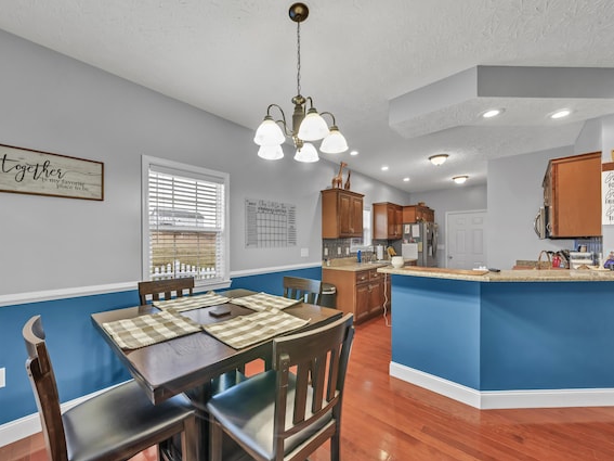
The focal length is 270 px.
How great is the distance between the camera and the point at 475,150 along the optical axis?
4.25 metres

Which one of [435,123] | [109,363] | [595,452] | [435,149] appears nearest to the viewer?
[595,452]

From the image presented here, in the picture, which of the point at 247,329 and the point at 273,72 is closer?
the point at 247,329

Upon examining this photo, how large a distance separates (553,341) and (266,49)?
3.07m

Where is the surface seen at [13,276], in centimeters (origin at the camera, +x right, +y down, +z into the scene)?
(-194, 30, 167)

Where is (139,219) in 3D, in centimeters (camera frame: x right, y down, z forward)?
(-148, -10, 228)

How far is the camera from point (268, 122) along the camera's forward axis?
155 cm

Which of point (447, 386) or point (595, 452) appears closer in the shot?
point (595, 452)

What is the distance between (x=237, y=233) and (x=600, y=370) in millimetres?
3344

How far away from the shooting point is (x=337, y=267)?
431 centimetres

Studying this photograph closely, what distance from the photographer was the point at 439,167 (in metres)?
5.17

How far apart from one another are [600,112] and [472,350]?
238cm

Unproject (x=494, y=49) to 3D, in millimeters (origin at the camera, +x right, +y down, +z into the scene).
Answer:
(1325, -1290, 2000)

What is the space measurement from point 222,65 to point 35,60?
1276 millimetres

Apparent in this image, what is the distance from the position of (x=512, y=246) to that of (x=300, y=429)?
4.92m

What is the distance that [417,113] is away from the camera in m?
2.52

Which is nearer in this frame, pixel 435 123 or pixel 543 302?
pixel 543 302

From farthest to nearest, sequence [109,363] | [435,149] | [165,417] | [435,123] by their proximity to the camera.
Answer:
[435,149] → [435,123] → [109,363] → [165,417]

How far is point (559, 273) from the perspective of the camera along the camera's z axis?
2216 millimetres

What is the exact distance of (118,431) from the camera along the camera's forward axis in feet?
3.55

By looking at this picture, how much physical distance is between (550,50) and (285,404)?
9.34 feet

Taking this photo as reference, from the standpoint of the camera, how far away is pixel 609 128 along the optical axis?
2.64m

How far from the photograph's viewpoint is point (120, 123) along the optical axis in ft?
7.16
